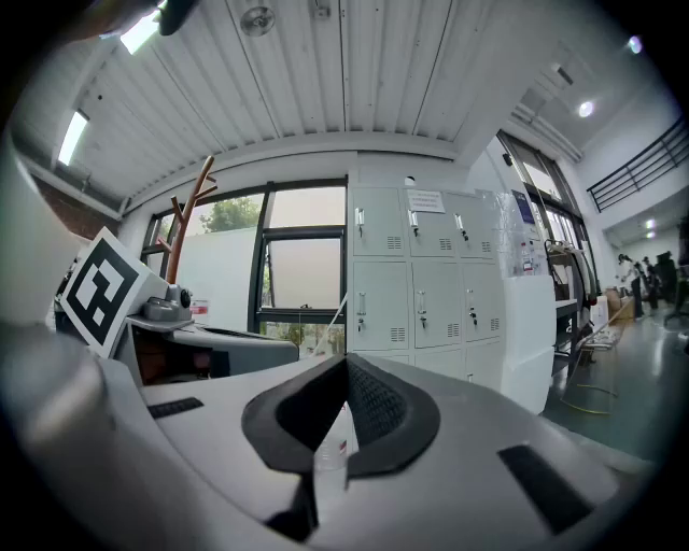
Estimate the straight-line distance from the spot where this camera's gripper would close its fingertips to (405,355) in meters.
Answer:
0.733

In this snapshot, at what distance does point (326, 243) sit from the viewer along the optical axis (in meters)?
1.657

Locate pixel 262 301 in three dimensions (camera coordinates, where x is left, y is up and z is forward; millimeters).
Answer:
(845, -279, 1511)

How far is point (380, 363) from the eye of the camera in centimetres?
9.2

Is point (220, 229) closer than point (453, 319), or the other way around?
point (453, 319)

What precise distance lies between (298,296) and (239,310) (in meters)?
0.656

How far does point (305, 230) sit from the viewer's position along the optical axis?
1575mm

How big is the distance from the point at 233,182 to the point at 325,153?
4.058ft

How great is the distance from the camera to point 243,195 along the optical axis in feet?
5.807

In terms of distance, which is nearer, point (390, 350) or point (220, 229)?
point (390, 350)

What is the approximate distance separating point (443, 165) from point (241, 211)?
243.6 cm

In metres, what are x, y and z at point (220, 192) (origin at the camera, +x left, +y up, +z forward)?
(1.732, 1.128, 1.760)

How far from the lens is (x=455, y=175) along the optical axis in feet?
4.652

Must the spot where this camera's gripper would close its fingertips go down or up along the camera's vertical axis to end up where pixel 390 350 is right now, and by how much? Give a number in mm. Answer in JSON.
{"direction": "down", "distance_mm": 303}

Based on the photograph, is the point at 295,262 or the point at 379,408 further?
the point at 295,262

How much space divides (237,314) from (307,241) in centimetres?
107.2

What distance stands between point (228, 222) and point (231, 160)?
74.6 centimetres

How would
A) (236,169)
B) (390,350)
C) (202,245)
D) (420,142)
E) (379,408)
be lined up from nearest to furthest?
(379,408), (390,350), (420,142), (236,169), (202,245)

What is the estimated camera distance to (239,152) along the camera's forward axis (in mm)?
1416

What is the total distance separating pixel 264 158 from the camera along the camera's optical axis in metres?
1.475

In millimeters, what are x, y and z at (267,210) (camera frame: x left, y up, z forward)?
(881, 713, 1644)

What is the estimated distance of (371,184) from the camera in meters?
0.875

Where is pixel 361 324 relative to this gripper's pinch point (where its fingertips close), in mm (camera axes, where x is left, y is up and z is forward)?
(-75, -180, 622)

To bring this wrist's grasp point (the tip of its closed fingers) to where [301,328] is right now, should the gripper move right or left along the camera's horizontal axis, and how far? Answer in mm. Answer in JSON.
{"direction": "left", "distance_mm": 422}

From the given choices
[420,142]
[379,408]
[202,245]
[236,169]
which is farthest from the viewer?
[202,245]

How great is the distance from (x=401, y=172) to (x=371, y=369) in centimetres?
182.0

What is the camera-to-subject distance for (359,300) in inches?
29.55
